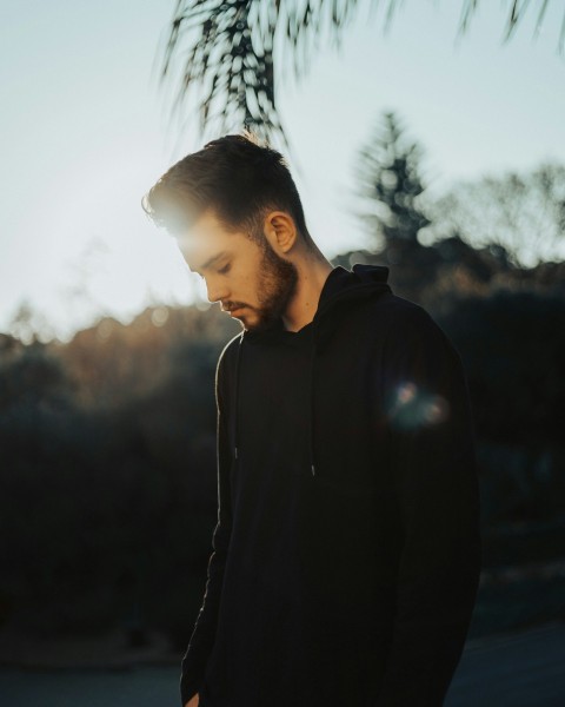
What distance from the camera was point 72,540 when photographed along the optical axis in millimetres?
7551

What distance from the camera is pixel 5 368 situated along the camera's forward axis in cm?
1182

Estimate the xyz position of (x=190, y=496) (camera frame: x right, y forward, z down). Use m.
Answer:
(-0.89, 8.09, 1.38)

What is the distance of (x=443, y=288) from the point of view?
1575cm

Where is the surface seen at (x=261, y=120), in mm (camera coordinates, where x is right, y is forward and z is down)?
(-46, 1876, -521)

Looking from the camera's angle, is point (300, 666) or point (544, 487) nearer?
point (300, 666)

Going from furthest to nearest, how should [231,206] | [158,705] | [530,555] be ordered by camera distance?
1. [530,555]
2. [158,705]
3. [231,206]

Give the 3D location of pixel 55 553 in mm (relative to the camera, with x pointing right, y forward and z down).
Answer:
(-2031, 7508, 1788)

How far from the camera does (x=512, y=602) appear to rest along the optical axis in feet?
20.8

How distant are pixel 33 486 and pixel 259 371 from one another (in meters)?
6.35

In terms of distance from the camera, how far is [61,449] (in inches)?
309

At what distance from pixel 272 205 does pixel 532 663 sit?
3872 mm

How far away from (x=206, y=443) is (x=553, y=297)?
6.42m

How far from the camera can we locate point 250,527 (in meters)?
1.62

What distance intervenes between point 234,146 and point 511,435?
11.0 m

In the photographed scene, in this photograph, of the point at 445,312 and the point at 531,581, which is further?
the point at 445,312

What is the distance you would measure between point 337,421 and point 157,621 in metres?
6.59

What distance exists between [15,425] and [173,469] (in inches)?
61.2

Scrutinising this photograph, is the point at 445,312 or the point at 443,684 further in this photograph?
the point at 445,312

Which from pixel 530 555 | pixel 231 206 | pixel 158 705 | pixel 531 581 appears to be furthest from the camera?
pixel 530 555

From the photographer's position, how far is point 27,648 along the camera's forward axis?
728cm

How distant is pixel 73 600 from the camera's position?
25.1ft

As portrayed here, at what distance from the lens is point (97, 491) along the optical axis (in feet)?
25.3
